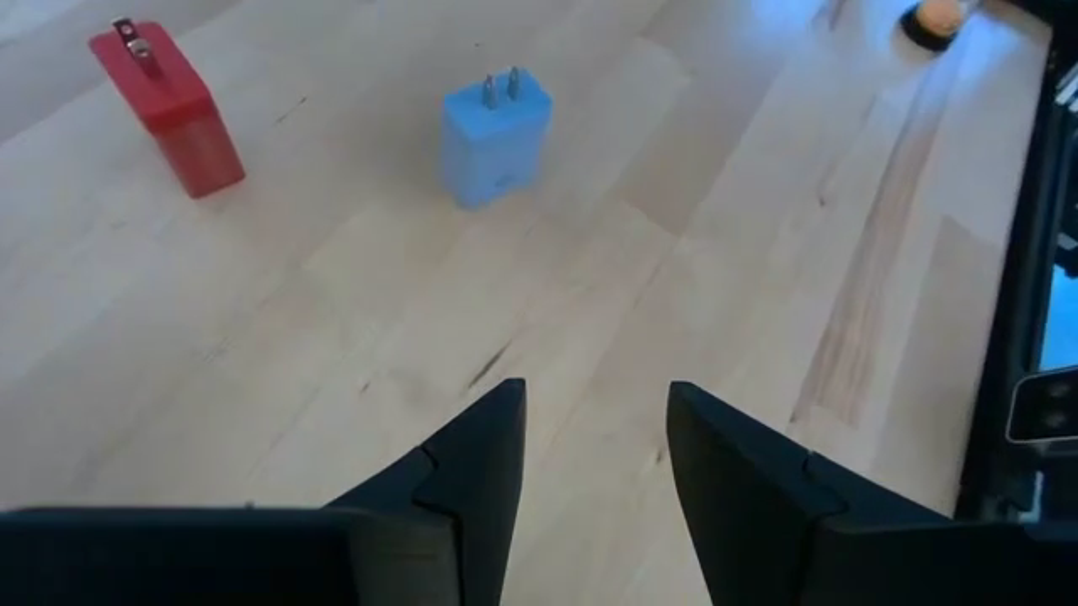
If the red plug block at (159, 83) were exchanged with the light-blue plug block at (492, 137), would the red plug block at (159, 83) have to travel leftward in the camera's view?
no
Would a robot that believes the red plug block at (159, 83) is further left than the light-blue plug block at (492, 137) in this view be mistaken?
no
